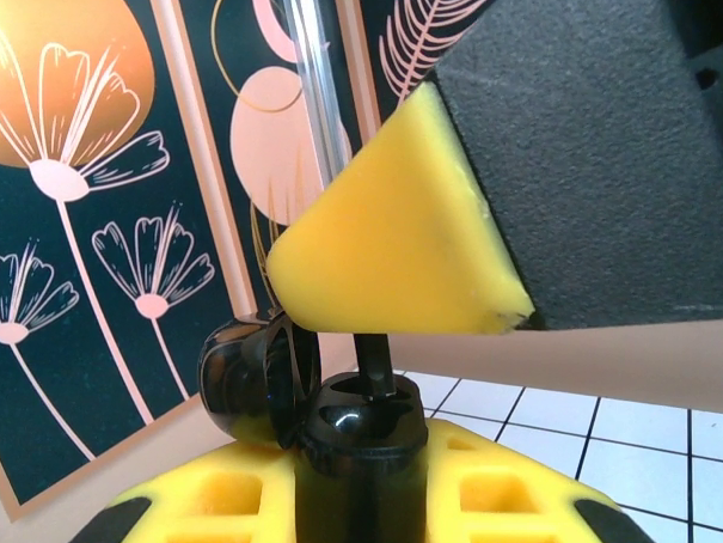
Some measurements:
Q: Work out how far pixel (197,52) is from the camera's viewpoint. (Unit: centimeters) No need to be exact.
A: 62 centimeters.
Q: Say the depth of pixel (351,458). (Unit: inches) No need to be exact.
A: 3 inches.
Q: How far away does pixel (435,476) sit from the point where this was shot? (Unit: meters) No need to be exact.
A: 0.07 meters.
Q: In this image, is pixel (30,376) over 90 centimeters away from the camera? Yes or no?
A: No.
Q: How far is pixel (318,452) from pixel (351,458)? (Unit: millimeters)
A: 6 millimeters.
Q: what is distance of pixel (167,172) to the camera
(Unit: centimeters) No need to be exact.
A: 59 centimeters.
